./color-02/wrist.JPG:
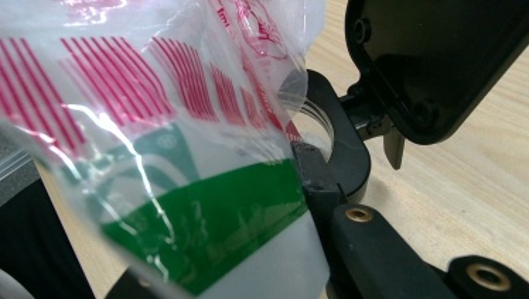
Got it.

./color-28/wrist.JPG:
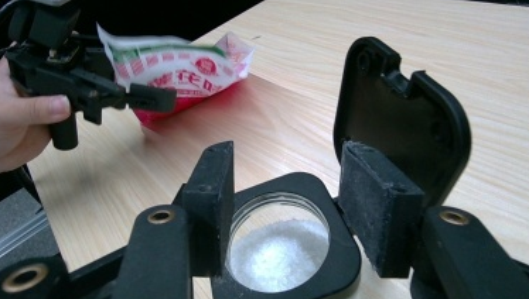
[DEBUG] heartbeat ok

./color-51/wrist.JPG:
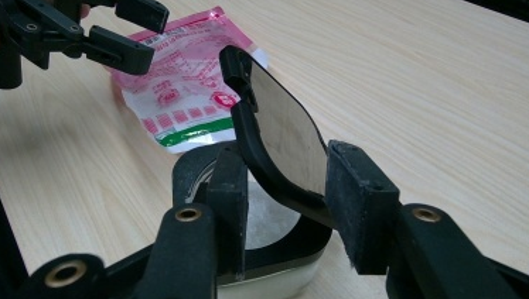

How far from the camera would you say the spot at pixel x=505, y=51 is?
approximately 37 cm

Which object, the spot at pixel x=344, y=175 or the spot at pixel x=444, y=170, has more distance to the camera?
the spot at pixel x=444, y=170

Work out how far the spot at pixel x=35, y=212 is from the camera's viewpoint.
approximately 24 cm

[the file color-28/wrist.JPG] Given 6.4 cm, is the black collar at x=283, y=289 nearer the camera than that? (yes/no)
no

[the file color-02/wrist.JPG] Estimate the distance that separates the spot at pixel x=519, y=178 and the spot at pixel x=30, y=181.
approximately 136 cm

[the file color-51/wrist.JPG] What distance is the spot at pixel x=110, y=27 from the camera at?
approximately 41 cm

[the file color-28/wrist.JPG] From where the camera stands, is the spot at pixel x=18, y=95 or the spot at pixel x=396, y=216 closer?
the spot at pixel x=396, y=216

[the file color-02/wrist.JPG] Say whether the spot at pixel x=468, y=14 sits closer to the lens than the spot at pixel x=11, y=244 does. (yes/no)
yes

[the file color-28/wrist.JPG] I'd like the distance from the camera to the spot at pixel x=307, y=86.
approximately 38 cm

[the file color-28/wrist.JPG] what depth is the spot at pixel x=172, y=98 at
approximately 27 cm

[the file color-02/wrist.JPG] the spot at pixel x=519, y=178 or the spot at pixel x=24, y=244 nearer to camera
the spot at pixel x=519, y=178

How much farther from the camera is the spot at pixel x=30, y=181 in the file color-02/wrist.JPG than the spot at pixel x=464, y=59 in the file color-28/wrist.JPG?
74 cm

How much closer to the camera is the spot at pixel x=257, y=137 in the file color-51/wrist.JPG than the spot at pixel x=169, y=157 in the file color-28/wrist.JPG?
25 cm

